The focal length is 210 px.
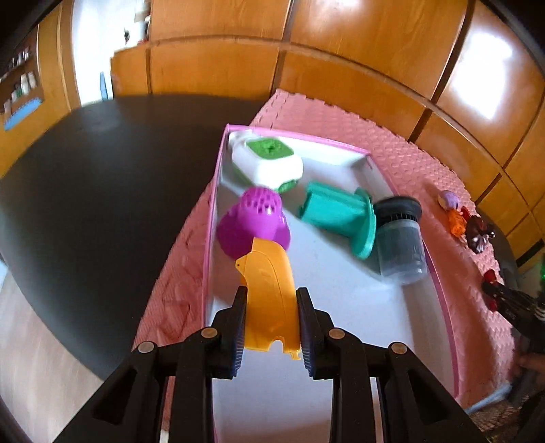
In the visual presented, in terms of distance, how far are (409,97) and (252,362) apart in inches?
23.10

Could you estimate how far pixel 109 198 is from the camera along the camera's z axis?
0.19 meters

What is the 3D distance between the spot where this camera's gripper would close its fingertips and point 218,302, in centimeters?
3.5

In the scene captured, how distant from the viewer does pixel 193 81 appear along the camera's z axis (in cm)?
41.9

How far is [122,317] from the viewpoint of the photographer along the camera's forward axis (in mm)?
119

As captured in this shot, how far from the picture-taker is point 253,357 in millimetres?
115

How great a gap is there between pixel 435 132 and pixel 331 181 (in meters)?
0.46

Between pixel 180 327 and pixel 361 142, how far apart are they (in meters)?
0.38

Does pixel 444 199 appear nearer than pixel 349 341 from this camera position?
No

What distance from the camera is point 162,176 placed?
0.21 m

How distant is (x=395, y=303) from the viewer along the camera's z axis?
0.510ft

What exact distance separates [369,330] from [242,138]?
7.68 inches

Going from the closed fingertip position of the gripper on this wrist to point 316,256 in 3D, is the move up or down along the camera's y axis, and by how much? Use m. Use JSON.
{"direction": "up", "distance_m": 0.020}

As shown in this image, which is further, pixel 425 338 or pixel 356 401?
pixel 425 338

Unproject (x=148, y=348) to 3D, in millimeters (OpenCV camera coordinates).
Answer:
(-47, 42, 62)

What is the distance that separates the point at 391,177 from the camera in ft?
0.92

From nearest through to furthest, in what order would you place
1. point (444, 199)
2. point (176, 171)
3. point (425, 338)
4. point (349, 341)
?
point (349, 341) → point (425, 338) → point (176, 171) → point (444, 199)

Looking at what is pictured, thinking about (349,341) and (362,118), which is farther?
(362,118)

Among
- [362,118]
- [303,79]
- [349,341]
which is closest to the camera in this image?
[349,341]

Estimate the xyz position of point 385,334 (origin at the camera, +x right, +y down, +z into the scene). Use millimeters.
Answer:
(92, 78, 138)

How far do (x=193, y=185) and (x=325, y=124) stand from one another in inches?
10.51

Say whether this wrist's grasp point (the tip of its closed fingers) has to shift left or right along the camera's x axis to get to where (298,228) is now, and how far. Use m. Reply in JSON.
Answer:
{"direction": "right", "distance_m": 0.023}

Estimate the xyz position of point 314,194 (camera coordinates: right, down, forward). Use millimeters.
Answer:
(34, -33, 158)

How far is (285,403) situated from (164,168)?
26.5cm

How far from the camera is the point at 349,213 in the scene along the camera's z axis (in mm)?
160

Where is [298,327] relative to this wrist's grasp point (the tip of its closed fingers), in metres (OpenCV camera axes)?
(0.014, 0.011, -0.032)

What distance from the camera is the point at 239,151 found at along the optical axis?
0.17m
